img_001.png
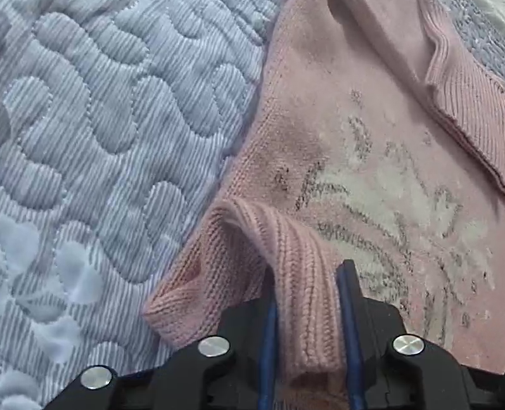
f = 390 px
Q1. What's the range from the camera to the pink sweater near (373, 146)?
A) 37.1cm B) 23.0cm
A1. B

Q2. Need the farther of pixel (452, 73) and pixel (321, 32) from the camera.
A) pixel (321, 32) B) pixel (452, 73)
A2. B

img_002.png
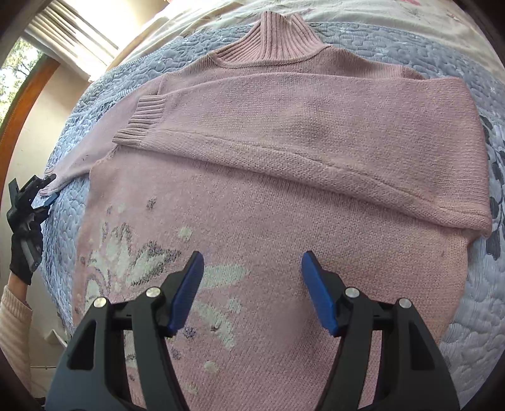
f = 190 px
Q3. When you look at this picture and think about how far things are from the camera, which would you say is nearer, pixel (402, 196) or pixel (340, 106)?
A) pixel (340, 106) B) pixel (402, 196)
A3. B

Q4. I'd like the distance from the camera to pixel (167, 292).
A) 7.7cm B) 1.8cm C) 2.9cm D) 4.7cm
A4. A

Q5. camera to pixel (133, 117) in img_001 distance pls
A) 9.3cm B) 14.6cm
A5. B

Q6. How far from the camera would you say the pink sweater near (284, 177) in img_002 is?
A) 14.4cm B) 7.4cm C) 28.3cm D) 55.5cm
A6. A

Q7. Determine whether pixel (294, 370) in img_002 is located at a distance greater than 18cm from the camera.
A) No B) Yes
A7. A

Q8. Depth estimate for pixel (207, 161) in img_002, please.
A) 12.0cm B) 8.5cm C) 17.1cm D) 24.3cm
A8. C

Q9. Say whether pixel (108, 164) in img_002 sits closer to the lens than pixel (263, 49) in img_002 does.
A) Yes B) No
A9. B

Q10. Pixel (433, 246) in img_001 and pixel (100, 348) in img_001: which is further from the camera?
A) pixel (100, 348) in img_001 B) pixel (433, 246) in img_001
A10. B

